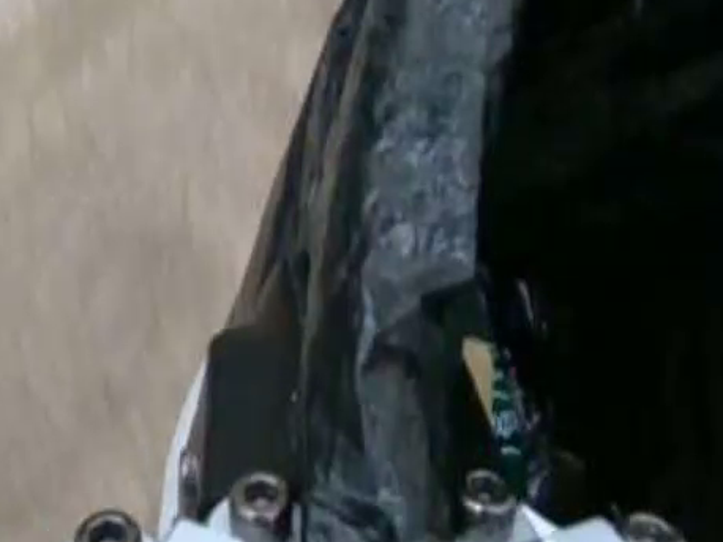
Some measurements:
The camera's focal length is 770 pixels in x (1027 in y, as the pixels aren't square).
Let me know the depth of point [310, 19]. 0.597 m.
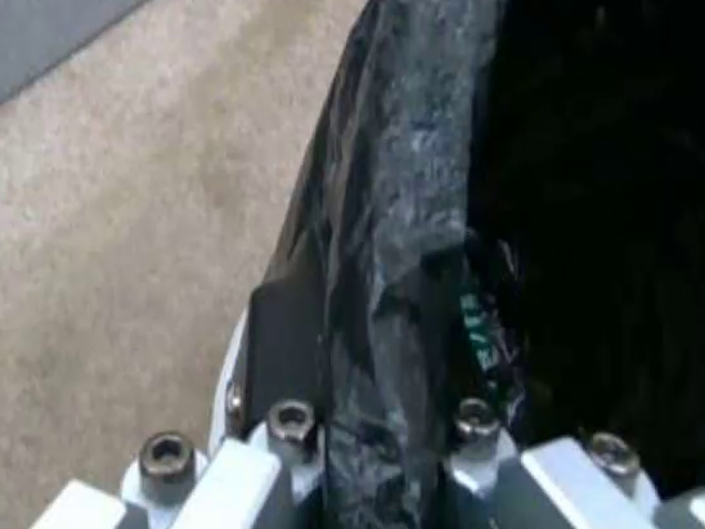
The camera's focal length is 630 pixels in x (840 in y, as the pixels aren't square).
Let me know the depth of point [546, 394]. 0.262 m.
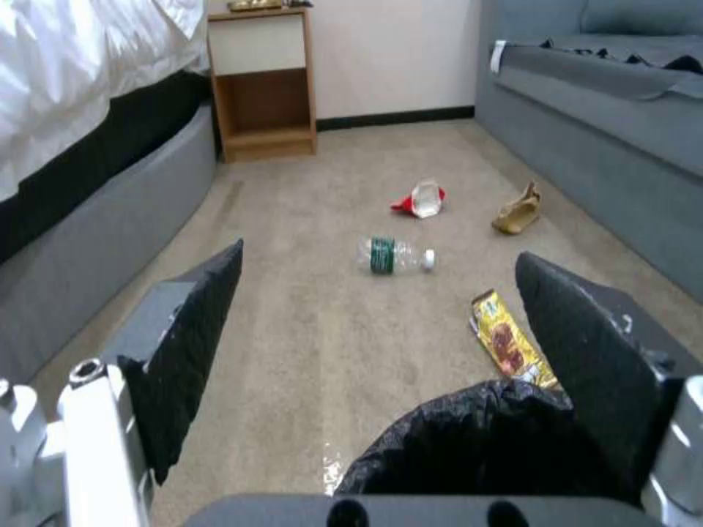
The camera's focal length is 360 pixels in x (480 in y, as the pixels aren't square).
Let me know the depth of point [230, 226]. 1.096 m.
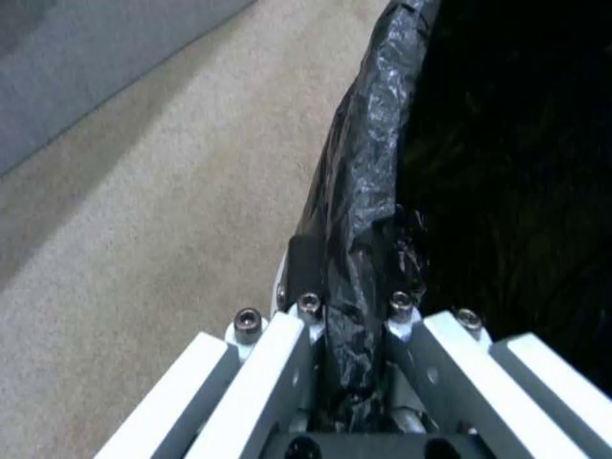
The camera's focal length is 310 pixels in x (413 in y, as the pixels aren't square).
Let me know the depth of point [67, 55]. 0.429 m.
